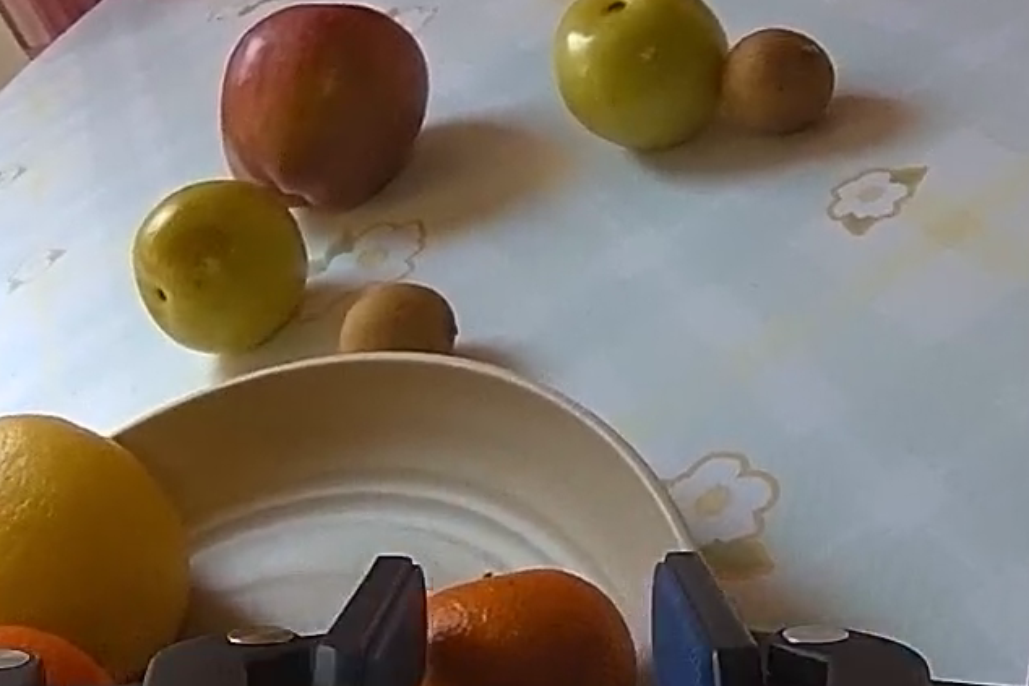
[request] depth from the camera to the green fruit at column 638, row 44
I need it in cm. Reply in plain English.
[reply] The depth of the green fruit at column 638, row 44 is 31 cm.
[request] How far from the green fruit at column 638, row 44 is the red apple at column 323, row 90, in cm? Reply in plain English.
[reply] As the crow flies, the red apple at column 323, row 90 to the green fruit at column 638, row 44 is 9 cm.
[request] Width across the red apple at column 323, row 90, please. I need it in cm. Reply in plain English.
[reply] A gripper closing on the red apple at column 323, row 90 needs an opening of about 6 cm.
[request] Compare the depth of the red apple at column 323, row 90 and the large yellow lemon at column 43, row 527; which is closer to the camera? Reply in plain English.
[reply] Between the red apple at column 323, row 90 and the large yellow lemon at column 43, row 527, the lens is nearest to the large yellow lemon.
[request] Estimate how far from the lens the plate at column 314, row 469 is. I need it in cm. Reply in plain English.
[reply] In camera coordinates, the plate at column 314, row 469 has a depth of 26 cm.
